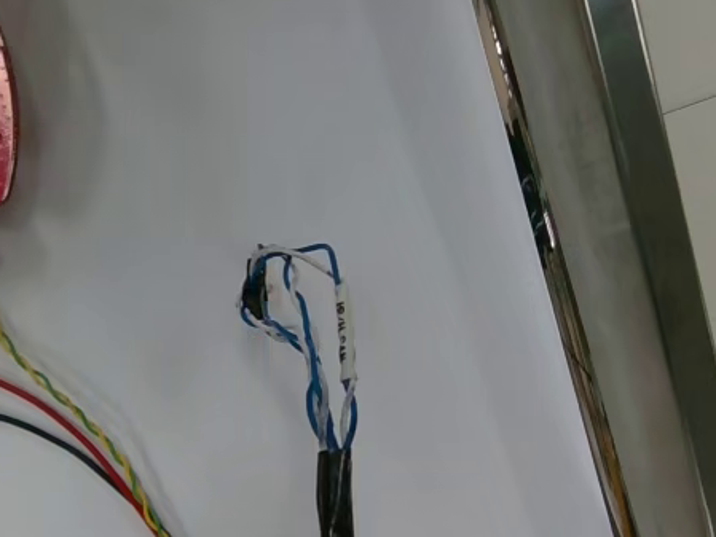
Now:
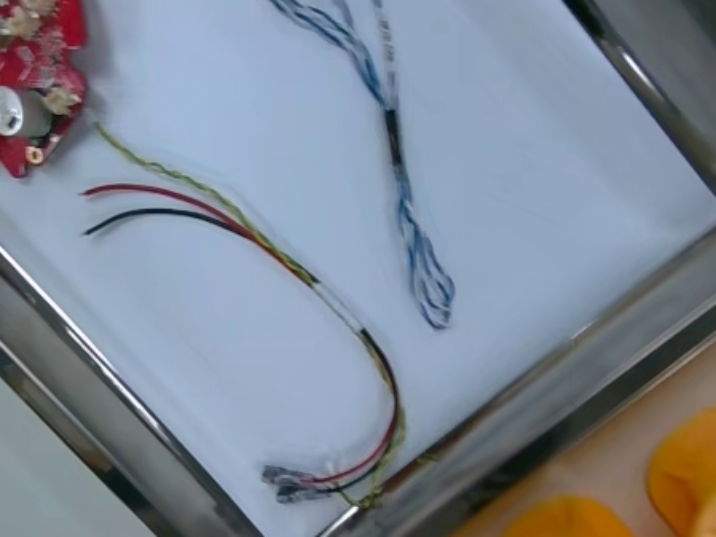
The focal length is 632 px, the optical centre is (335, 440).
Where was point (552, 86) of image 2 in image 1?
[542, 490]
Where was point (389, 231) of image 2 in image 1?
out of view
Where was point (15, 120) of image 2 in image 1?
out of view
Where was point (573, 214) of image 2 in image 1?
out of view
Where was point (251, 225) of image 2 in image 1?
[143, 491]
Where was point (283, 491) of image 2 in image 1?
out of view
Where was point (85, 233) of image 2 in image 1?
out of view
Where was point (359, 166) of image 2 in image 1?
[303, 482]
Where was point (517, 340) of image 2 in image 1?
out of view
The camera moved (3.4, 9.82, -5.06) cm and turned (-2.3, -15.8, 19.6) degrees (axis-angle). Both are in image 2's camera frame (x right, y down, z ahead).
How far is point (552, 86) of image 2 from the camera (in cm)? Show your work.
In image 1: (542, 490)
Lens distortion: small
Corrected for the turn = (542, 490) rotated by (2.3, 15.8, -19.6) degrees = (758, 355)
Disparity in y = 355 - 86 = 269 px
Pixels from centre = 355 - 440 = -85 px
Depth = (focal length * move down - pixels from centre * move ahead) / disparity = (632 * 9.82 - (-85) * (-5.06)) / 269 = (6206.24 - 430.1) / 269 = 5776.14 / 269 = 21.5 cm
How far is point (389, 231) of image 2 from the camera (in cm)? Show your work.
In image 1: out of view, so can't triangulate
Depth ~ 23.2 cm
